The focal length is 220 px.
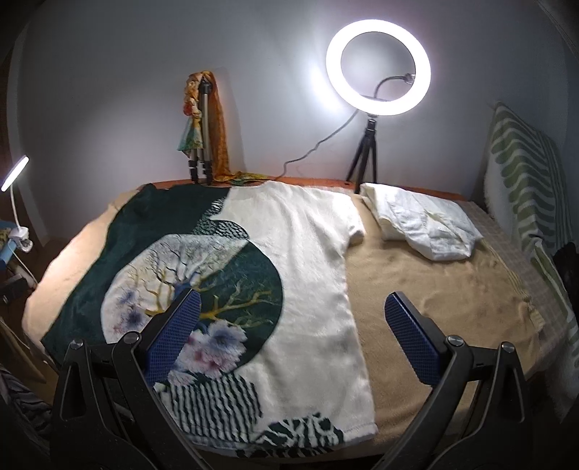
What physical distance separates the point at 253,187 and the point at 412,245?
0.40m

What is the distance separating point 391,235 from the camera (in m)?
0.38

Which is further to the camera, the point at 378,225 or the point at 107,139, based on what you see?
the point at 107,139

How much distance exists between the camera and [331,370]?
20.7 centimetres

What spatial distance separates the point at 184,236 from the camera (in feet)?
1.26

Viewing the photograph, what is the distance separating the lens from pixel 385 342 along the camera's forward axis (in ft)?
0.77

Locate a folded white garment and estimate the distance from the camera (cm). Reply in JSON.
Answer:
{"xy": [423, 228], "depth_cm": 37.9}

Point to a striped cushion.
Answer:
(525, 188)

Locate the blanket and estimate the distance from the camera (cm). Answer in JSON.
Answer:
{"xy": [445, 289], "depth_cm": 29.3}

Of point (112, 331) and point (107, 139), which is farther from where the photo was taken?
point (107, 139)

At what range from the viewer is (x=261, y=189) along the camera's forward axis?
54.2 cm

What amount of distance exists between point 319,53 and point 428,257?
53.9cm

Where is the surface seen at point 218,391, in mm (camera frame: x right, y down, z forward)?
(-74, 172, 178)

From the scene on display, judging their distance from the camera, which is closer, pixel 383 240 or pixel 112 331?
pixel 112 331

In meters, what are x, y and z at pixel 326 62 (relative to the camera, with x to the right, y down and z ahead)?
(0.096, -0.420, 0.445)

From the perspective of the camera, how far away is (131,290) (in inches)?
10.72

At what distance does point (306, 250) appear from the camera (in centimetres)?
36.9

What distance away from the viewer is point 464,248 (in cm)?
34.1

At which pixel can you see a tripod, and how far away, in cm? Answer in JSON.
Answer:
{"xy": [370, 131], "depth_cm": 51.1}

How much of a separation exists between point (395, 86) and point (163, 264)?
659 millimetres

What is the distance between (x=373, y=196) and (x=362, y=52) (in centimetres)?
37.6
